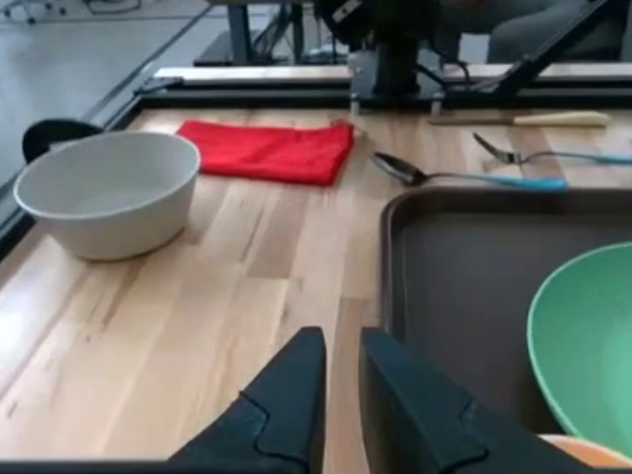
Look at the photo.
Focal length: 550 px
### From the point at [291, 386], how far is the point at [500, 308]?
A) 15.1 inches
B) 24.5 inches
A

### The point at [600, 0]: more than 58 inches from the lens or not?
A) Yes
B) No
B

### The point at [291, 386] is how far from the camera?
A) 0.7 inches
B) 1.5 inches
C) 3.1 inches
C

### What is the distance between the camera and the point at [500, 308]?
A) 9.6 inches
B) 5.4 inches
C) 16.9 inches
C

